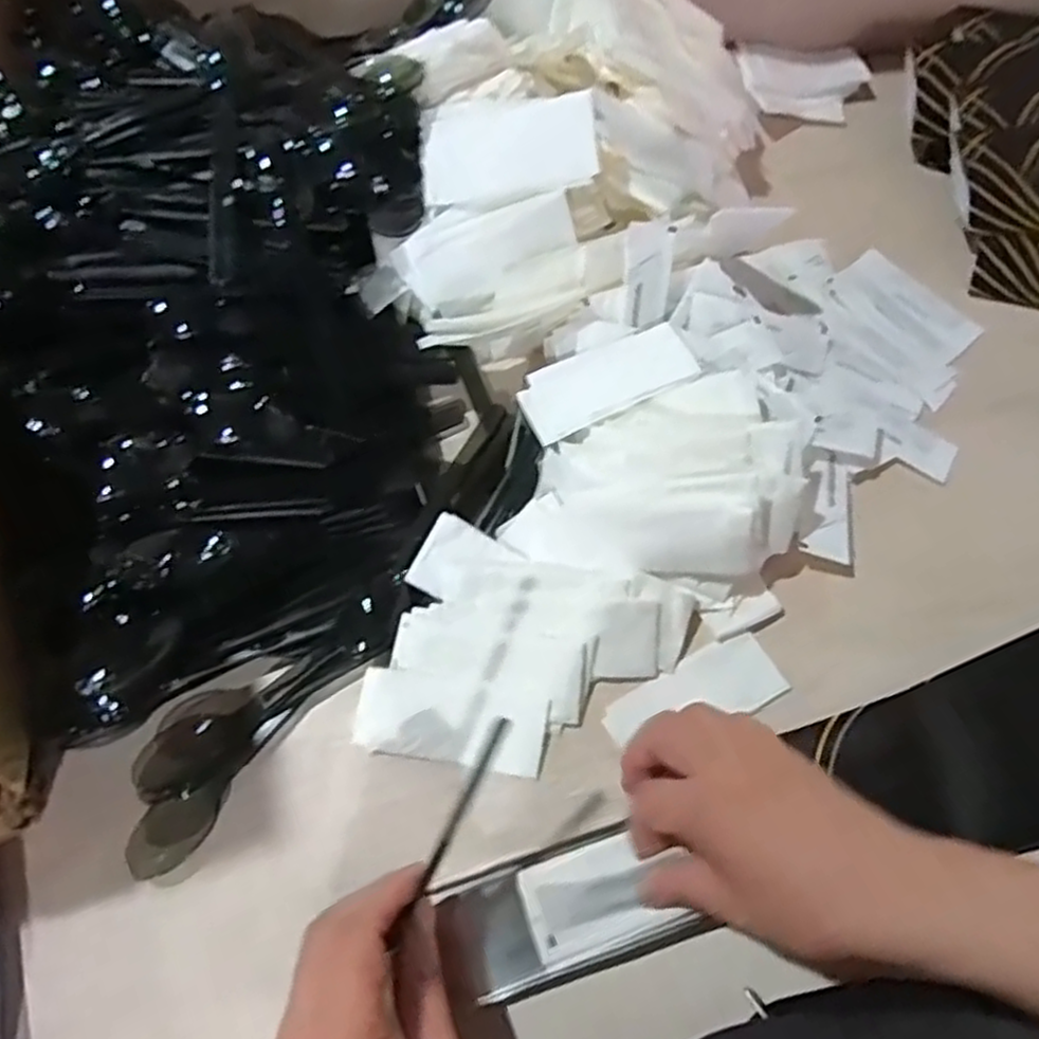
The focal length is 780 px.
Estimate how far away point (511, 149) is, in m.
0.432
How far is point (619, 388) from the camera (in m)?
0.435
